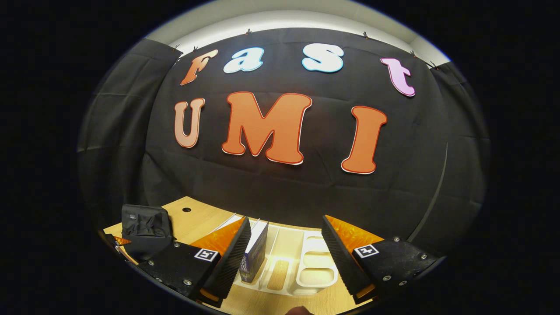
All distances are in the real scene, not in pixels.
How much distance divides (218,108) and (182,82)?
0.48 m

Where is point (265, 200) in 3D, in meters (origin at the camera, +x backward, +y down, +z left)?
(-0.650, 0.212, 0.075)

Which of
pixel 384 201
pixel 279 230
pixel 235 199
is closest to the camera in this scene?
pixel 279 230

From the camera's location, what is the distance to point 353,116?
47.3 centimetres

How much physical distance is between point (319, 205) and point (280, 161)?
0.29m

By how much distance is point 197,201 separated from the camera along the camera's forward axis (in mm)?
786

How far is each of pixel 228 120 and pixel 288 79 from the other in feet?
1.11

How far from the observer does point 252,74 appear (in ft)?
1.74

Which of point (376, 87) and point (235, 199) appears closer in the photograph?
point (376, 87)

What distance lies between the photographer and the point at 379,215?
0.54m

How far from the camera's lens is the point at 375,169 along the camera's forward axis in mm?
497

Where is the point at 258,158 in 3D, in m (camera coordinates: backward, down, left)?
(-0.599, -0.015, 0.095)

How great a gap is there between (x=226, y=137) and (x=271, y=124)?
228 mm

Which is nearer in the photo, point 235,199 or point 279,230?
point 279,230

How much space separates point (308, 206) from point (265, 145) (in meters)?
0.36

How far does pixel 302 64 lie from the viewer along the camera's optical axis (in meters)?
0.47

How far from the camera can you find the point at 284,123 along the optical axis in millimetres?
535

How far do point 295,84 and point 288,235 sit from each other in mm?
631

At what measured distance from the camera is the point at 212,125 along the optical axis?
61.6 centimetres

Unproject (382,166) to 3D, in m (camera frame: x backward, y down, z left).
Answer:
(-0.487, 0.023, -0.429)

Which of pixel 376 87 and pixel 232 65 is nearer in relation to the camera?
pixel 376 87

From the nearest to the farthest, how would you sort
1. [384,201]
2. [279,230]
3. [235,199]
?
1. [279,230]
2. [384,201]
3. [235,199]

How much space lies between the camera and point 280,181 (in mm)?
605
